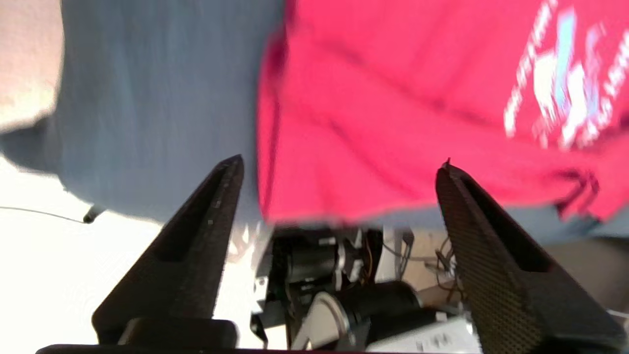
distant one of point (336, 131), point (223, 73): Point (336, 131).
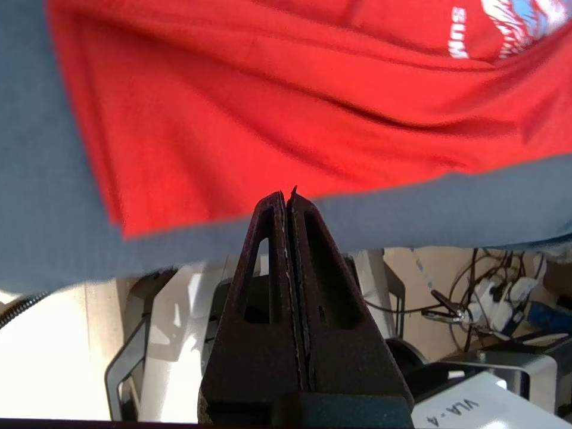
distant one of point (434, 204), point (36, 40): Point (434, 204).
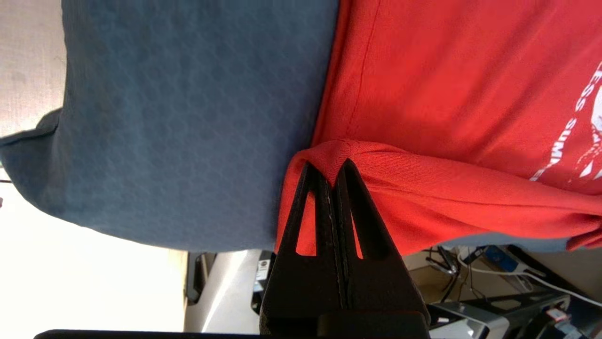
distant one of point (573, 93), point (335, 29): Point (573, 93).
